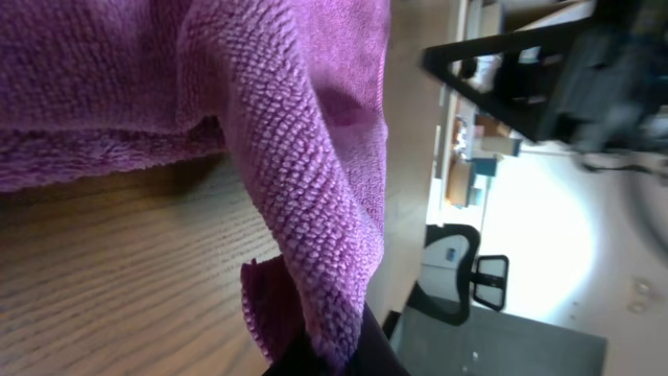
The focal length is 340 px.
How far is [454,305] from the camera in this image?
5.649 ft

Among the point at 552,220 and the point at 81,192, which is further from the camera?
the point at 552,220

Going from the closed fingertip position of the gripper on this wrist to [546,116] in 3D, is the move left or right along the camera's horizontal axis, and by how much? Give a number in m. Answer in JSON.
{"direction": "right", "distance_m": 0.113}

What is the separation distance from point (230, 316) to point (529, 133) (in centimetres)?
18.7

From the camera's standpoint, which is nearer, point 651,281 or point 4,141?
point 4,141

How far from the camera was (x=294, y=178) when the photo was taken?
7.9cm

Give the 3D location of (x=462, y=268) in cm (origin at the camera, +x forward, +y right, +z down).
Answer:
(177.5, 66.3, 42.2)

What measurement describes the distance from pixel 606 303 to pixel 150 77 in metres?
3.71

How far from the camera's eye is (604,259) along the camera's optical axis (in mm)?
2854

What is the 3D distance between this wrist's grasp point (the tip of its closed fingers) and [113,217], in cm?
7.5

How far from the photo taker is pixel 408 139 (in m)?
0.53

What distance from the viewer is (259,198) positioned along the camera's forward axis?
8.1 cm

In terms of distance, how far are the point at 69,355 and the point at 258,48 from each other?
105 millimetres

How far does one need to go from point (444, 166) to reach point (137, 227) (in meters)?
1.09

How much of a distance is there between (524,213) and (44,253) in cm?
348.2

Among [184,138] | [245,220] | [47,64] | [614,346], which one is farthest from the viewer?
[614,346]

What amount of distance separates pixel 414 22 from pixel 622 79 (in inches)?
13.48

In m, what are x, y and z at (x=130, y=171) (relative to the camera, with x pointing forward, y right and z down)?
(0.111, -0.068, -0.006)

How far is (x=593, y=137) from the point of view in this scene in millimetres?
183

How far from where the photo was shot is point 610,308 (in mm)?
2801

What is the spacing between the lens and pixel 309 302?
0.07 meters

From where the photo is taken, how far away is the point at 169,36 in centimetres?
9.4

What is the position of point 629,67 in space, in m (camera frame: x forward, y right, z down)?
(0.170, 0.149, -0.061)

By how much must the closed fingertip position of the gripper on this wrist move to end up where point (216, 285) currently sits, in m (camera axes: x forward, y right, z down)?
(0.063, -0.055, 0.012)

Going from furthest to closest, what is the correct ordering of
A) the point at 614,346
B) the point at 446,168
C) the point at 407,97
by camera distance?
the point at 614,346, the point at 446,168, the point at 407,97

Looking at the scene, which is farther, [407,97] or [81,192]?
[407,97]

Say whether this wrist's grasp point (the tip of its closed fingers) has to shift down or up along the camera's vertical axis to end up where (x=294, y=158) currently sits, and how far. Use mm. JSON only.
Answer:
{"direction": "up", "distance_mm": 41}
